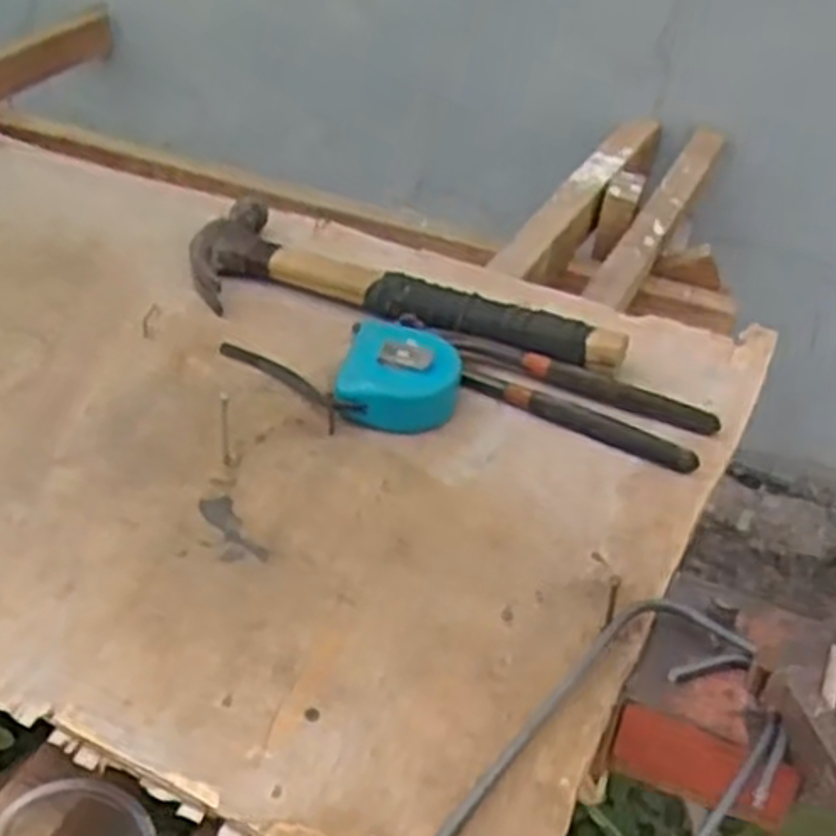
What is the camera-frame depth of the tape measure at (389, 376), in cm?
73.7
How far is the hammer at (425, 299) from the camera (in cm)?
80.5
